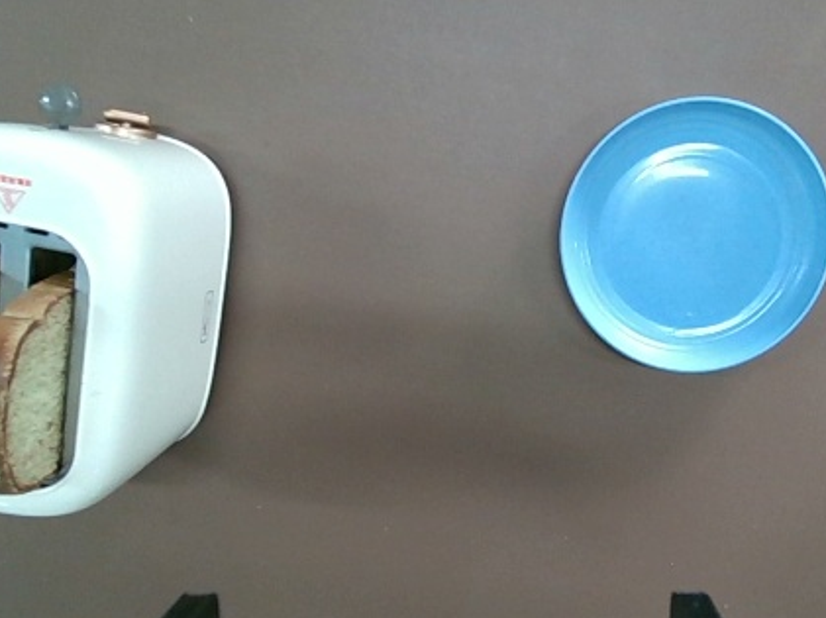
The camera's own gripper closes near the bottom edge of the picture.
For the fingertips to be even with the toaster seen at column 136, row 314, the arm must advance twenty-seven centimetres.
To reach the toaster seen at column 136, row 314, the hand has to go left.
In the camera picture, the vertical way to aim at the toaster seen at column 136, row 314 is up.
